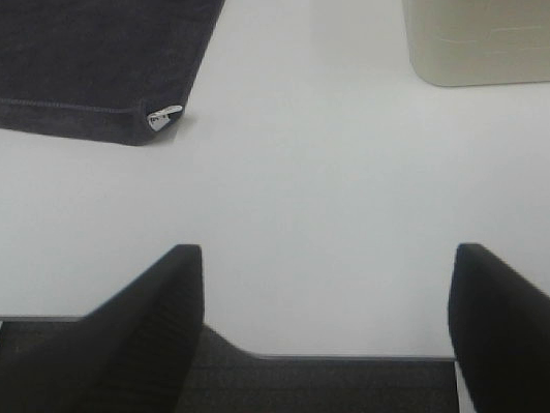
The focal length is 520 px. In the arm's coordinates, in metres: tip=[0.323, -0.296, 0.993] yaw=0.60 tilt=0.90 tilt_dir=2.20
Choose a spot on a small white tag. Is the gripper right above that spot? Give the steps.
Small white tag: at (158, 118)
Where the gripper would land: (330, 393)
Gap right in the image: about -0.146 m
Gap up in the image: about 0.214 m
Image right, in the arm's axes = (cos(yaw), sin(yaw)) = (cos(0.60), sin(0.60)) = (0.825, 0.565)
Image up, in the arm's axes = (-sin(yaw), cos(yaw)) = (-0.565, 0.825)
Move = gap right * image right + gap up * image up = -0.146 * (0.825, 0.565) + 0.214 * (-0.565, 0.825) = (-0.241, 0.094) m
Goal = tip + move = (0.323, -0.296) + (-0.241, 0.094) = (0.082, -0.202) m
Length of the move = sqrt((-0.241)^2 + 0.094^2) = 0.259 m
Lined up (within 0.02 m)? 0.259 >= 0.02, so no
